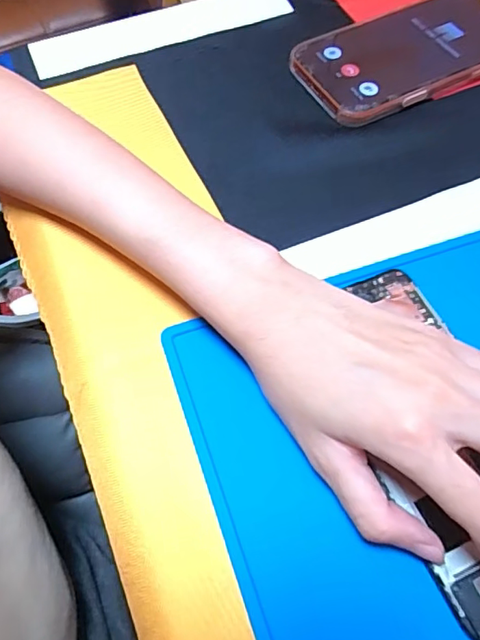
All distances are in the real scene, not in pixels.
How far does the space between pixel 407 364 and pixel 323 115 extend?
0.199 metres

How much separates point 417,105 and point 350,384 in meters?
0.231

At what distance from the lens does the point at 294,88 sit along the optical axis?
351 mm

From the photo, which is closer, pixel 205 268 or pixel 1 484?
pixel 205 268

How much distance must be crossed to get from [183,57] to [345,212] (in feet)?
0.581

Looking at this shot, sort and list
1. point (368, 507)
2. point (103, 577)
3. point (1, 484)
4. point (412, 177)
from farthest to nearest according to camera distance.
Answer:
point (103, 577), point (1, 484), point (412, 177), point (368, 507)

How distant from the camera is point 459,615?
221mm

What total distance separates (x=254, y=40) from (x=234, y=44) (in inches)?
0.63

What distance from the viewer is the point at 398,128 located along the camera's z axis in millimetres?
341

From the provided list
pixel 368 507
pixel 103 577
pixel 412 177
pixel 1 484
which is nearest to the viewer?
pixel 368 507

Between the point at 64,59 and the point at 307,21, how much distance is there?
0.645 feet

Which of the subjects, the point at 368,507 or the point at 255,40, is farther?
the point at 255,40

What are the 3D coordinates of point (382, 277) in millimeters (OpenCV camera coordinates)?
(74, -24, 281)

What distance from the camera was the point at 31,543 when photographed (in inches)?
14.05

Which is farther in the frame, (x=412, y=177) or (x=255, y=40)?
(x=255, y=40)

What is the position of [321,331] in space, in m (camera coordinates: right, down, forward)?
(0.034, 0.004, 0.226)

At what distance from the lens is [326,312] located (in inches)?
9.10

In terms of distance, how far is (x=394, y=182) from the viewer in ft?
1.036

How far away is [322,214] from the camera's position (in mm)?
305

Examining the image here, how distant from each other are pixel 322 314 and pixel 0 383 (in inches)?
12.79

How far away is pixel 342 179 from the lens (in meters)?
0.316

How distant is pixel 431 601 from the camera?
0.741ft

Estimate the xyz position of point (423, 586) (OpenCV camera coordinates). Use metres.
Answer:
(0.072, 0.104, 0.228)
